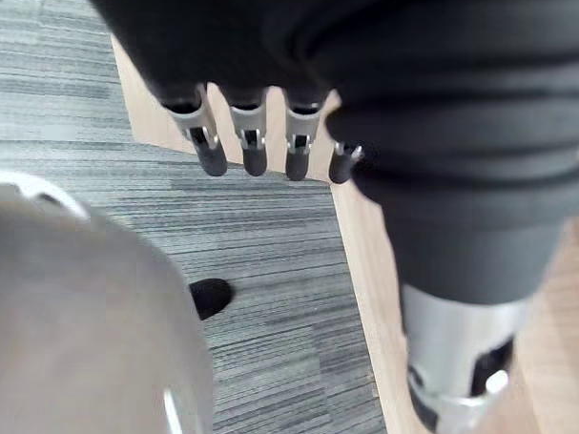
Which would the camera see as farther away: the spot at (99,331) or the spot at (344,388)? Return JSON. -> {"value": "spot at (344,388)"}
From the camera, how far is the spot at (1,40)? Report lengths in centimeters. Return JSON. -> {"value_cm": 55.6}
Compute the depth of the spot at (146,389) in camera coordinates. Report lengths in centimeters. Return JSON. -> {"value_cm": 13.4}
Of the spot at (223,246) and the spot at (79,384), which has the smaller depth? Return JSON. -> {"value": "spot at (79,384)"}
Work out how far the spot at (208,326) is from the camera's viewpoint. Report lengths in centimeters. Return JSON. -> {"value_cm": 51.0}
